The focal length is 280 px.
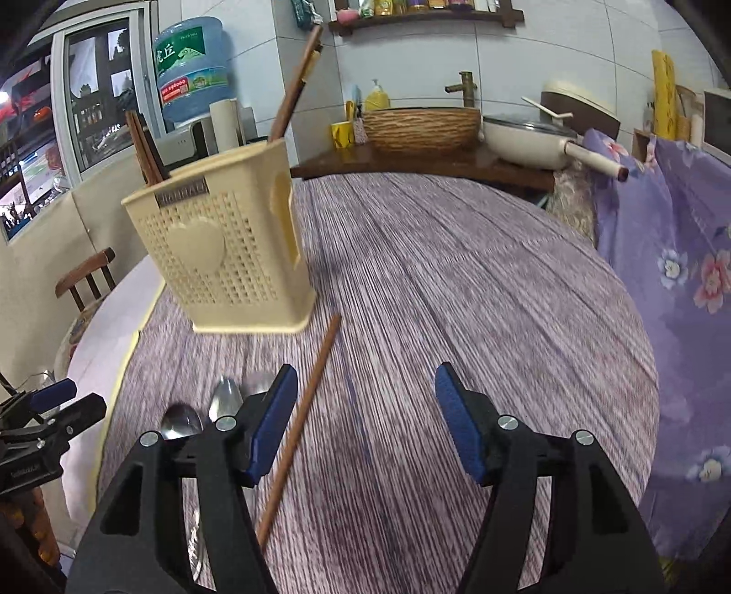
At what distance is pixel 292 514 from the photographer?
0.123 metres

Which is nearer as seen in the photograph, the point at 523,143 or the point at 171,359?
the point at 171,359

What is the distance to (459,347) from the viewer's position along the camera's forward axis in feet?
0.681

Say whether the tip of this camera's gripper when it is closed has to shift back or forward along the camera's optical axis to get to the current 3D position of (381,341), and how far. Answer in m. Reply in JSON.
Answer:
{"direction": "forward", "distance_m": 0.094}

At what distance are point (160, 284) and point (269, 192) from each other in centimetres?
30.4

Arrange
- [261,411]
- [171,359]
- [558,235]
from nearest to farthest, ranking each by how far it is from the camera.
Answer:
[261,411]
[171,359]
[558,235]

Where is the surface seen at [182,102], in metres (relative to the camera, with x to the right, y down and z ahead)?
(-0.586, -0.618, 0.593)

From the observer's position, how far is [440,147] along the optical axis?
686mm

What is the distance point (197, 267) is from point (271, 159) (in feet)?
0.347

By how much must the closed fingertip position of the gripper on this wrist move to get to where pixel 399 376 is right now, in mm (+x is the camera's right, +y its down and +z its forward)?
(23, 21, 66)

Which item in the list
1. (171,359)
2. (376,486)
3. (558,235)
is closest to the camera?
(376,486)

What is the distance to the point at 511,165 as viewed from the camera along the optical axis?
2.036 feet

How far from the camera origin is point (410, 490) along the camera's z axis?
0.130 meters

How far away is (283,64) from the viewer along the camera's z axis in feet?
2.134

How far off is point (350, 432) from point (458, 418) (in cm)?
9.9

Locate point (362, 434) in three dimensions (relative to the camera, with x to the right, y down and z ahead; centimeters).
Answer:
(-0.2, 8.8, 16.3)

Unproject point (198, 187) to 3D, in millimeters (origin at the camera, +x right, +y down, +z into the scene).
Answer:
(-110, -72, 153)

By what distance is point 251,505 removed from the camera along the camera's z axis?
0.413 ft

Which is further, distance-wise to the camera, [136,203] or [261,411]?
[136,203]

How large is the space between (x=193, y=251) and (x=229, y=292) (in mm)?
47

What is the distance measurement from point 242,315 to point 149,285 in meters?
0.256

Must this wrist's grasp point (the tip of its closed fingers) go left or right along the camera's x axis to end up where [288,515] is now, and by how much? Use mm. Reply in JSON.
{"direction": "left", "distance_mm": 46}

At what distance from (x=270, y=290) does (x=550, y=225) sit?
0.391 meters

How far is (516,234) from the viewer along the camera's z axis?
334 millimetres

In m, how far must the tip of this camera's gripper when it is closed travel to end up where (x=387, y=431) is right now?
0.061

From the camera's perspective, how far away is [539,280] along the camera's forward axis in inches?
10.05

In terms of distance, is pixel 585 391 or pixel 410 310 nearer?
pixel 585 391
